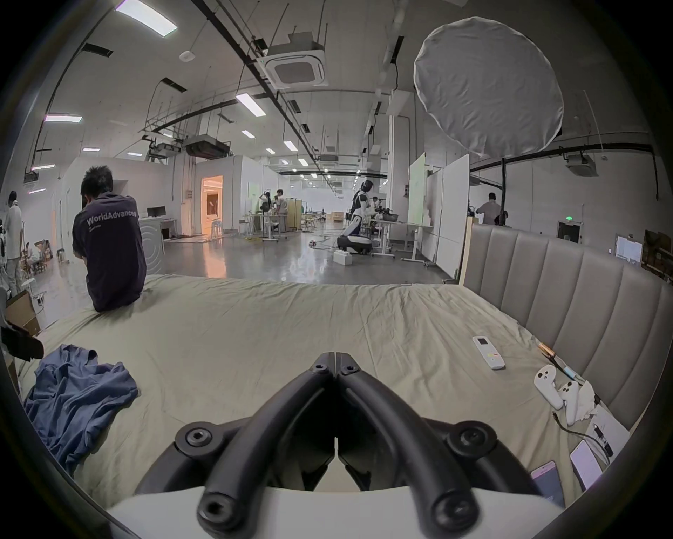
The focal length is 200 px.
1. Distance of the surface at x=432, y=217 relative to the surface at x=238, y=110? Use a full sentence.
The surface at x=238, y=110 and the surface at x=432, y=217 sit about 6.93 m from each other.
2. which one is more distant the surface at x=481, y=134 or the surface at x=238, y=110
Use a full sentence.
Of the surface at x=481, y=134 and the surface at x=238, y=110, the one sitting further away is the surface at x=238, y=110.
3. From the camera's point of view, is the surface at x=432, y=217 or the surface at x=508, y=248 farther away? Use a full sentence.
Of the surface at x=508, y=248 and the surface at x=432, y=217, the one sitting further away is the surface at x=432, y=217.
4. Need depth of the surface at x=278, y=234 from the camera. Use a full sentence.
The distance from the camera to the surface at x=278, y=234 comes out to 5.98 m.
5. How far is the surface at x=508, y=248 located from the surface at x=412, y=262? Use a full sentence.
The actual distance between the surface at x=508, y=248 and the surface at x=412, y=262 is close to 3.19 m.
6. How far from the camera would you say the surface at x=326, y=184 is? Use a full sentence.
The camera is separated from the surface at x=326, y=184 by 6.92 m.
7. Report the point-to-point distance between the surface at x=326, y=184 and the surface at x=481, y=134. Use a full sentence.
As the crow flies, the surface at x=326, y=184 to the surface at x=481, y=134 is 6.74 m.
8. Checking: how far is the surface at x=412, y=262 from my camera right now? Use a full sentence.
In camera coordinates, the surface at x=412, y=262 has a depth of 3.70 m.
